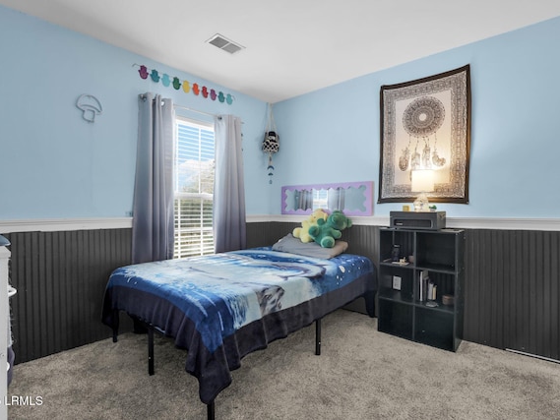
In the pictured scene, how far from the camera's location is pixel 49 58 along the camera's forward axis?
2.39 m

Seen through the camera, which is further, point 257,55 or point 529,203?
point 257,55

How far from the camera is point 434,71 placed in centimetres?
295

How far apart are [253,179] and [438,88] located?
2315 millimetres

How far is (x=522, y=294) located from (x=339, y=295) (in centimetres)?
146

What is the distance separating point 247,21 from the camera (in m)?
2.40

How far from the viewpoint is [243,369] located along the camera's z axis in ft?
7.00

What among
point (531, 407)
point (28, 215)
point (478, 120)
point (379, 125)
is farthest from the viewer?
point (379, 125)

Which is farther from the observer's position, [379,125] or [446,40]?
[379,125]

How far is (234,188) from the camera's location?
3.64m

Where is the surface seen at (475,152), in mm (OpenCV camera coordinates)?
(1740, -507, 2716)

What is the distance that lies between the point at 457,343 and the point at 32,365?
325 cm

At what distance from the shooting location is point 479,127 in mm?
2697

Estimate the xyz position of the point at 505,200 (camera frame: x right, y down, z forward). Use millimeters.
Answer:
(1890, -82, 2564)

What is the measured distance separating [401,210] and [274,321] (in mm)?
1760

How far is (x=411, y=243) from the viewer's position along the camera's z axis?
3031 mm

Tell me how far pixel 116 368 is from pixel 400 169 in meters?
3.02

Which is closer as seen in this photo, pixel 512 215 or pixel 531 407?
pixel 531 407

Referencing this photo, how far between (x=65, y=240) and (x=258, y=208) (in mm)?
2218

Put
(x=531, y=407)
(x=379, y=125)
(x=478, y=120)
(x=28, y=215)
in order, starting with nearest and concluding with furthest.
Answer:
(x=531, y=407) < (x=28, y=215) < (x=478, y=120) < (x=379, y=125)

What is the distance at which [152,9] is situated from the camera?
2243mm

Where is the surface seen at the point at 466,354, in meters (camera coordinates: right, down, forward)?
(1.48, 1.15, 2.43)

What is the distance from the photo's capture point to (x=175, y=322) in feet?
5.86
